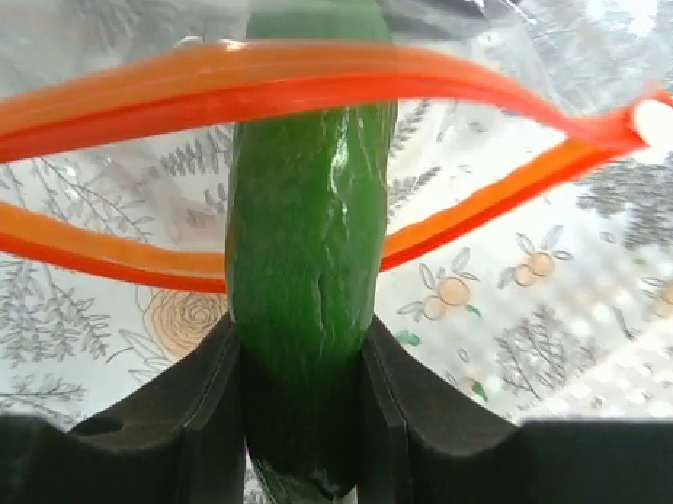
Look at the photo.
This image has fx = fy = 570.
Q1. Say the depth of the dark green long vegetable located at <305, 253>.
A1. 10.9 cm

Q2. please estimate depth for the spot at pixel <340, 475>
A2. 12.1 cm

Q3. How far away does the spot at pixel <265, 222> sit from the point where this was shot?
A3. 11.0 cm

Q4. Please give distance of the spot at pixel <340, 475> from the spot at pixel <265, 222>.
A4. 5.6 cm

